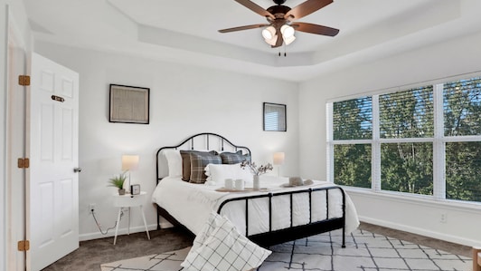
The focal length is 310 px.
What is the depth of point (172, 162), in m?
4.352
